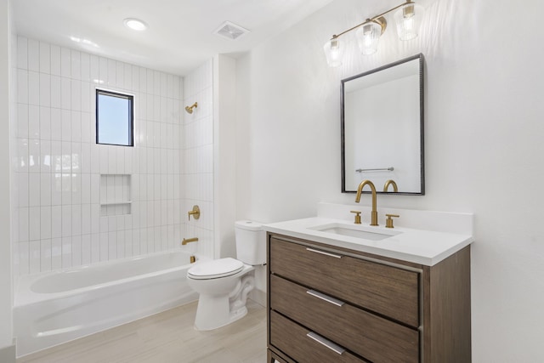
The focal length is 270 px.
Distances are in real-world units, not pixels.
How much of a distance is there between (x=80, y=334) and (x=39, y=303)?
1.21ft

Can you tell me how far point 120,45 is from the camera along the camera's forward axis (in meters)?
2.55

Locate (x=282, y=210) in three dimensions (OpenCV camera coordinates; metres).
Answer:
(0.09, 0.25, 2.34)

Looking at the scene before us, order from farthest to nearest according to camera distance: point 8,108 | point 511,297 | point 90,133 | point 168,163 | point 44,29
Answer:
1. point 168,163
2. point 90,133
3. point 44,29
4. point 8,108
5. point 511,297

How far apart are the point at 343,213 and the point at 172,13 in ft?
6.31

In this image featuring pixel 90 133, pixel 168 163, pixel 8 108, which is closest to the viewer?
pixel 8 108

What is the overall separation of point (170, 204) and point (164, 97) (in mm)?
1282

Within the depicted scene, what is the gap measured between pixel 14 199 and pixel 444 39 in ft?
9.29

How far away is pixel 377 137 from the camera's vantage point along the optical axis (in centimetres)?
165

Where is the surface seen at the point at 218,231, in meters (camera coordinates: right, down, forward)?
(-0.53, 0.50, 2.74)

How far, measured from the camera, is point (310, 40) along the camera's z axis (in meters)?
2.08

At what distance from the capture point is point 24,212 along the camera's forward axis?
94.7 inches

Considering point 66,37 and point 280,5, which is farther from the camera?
point 66,37

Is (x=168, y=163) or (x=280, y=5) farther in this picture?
(x=168, y=163)

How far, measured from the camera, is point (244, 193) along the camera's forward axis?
277 cm

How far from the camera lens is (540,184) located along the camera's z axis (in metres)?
1.12

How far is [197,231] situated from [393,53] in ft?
8.33

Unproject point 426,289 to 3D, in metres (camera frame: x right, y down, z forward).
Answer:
(0.53, 0.37, 0.94)

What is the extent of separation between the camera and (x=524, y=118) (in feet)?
3.80

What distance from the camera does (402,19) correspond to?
4.66 feet

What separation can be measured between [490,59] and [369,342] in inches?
53.1

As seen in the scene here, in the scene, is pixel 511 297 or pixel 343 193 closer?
pixel 511 297

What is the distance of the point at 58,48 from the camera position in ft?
8.49
